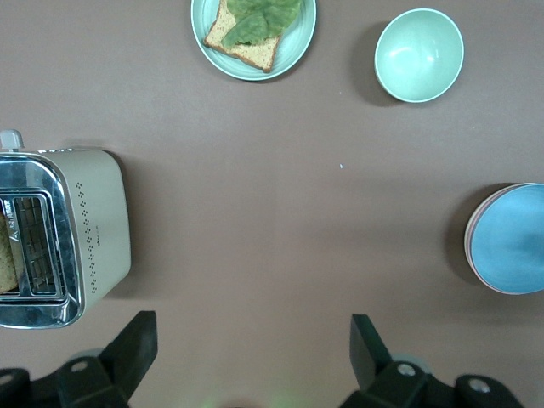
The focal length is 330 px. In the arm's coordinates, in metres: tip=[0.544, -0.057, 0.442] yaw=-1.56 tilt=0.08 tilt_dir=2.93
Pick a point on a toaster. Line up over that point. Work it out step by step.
Toaster: at (63, 201)
Going straight down, the gripper lands at: (273, 200)
Gap right in the picture ≈ -0.272 m
Gap up in the picture ≈ 0.029 m
Picture right, in the arm's axes = (cos(yaw), sin(yaw)) = (cos(-1.56), sin(-1.56)) = (0.011, -1.000)
Picture up, in the arm's axes = (-sin(yaw), cos(yaw)) = (1.000, 0.011)
Move = gap right × picture right + gap up × picture up = -0.272 × (0.011, -1.000) + 0.029 × (1.000, 0.011) = (0.026, 0.272) m
Goal = tip + move = (0.544, -0.057) + (0.026, 0.272) = (0.570, 0.215) m
Length of the move = √(0.026² + 0.272²) = 0.273 m
Already lined up (within 0.02 m)? 0.273 ≥ 0.02, so no
